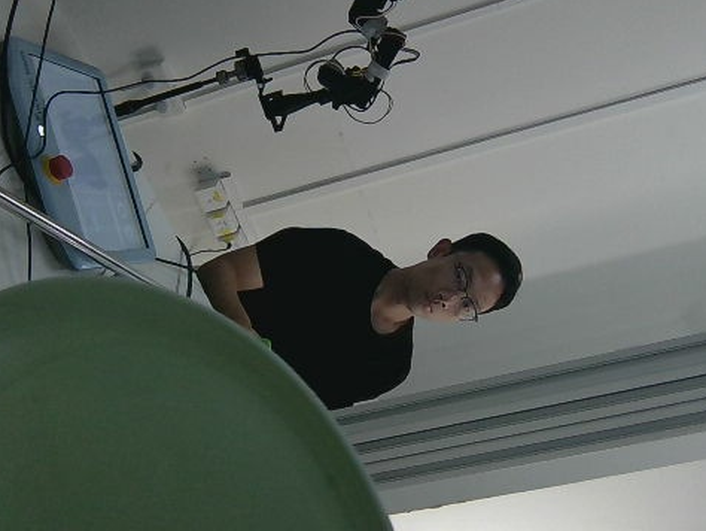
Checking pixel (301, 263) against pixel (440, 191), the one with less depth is pixel (301, 263).
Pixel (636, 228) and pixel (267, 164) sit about 1.39 meters from each other.
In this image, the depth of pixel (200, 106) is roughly 2.45 meters.
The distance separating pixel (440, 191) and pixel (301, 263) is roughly 1.08 meters.
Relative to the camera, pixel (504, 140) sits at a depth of 2.46 meters.
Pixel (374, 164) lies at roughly 2.52 meters from the camera.
